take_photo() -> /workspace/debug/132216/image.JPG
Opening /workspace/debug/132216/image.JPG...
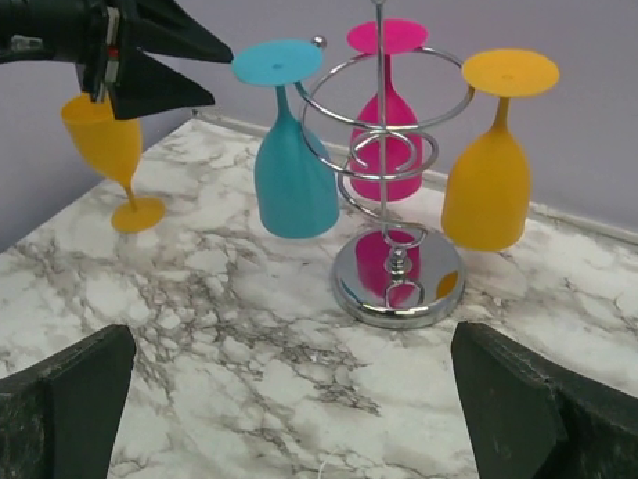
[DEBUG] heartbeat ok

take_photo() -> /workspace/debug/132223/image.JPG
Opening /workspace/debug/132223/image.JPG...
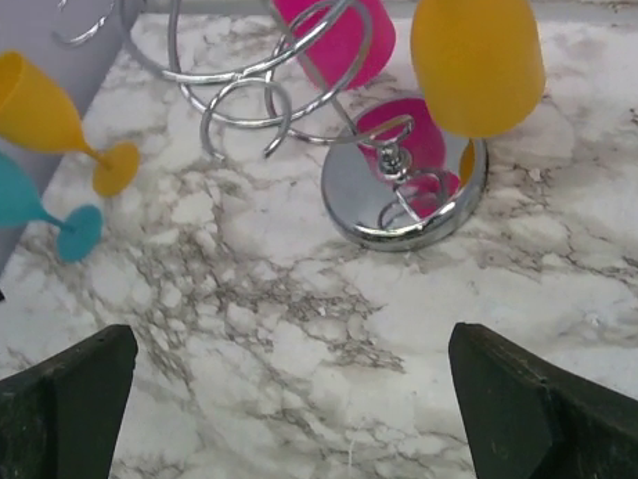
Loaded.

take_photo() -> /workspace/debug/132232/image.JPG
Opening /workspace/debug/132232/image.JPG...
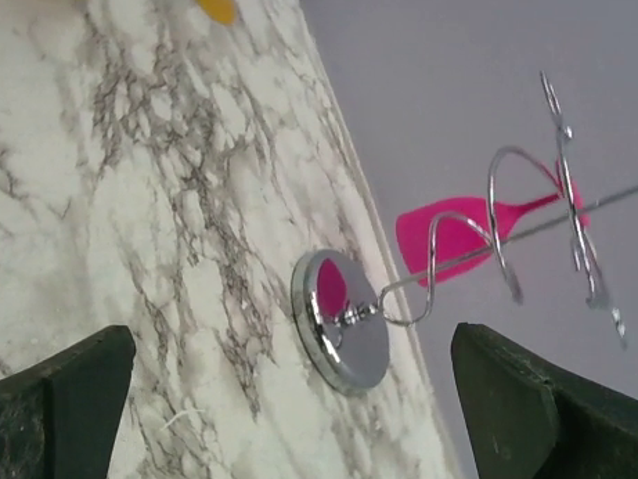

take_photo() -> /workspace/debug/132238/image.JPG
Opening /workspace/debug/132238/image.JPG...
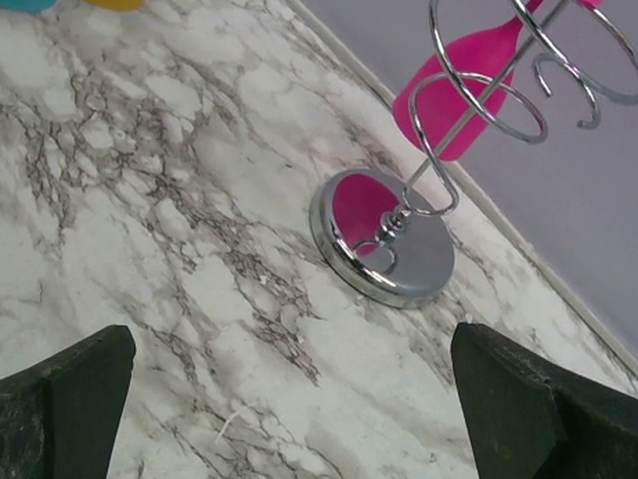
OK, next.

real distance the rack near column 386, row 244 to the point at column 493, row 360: 14.4 in
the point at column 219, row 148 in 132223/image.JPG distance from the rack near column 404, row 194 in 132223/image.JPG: 9.5 in
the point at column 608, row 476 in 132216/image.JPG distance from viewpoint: 2.8 in
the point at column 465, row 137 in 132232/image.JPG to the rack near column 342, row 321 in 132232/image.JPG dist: 13.0 in
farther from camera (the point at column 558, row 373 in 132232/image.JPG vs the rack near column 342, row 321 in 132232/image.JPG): the rack near column 342, row 321 in 132232/image.JPG
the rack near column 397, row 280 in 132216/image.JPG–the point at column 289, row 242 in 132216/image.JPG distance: 6.2 in
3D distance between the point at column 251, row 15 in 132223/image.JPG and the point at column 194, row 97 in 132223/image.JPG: 14.7 in
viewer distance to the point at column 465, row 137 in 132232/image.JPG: 27.8 in
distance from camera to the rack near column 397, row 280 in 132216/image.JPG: 23.0 in
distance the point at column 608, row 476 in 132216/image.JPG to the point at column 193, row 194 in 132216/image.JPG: 29.2 in
